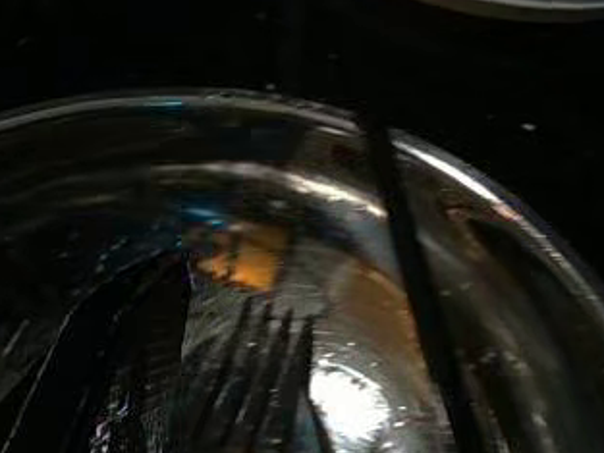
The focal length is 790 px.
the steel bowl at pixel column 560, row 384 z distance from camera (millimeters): 154
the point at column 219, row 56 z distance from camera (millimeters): 321
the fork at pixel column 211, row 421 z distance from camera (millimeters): 172
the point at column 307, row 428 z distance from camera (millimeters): 177
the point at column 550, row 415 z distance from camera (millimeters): 155
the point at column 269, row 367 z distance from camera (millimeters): 181
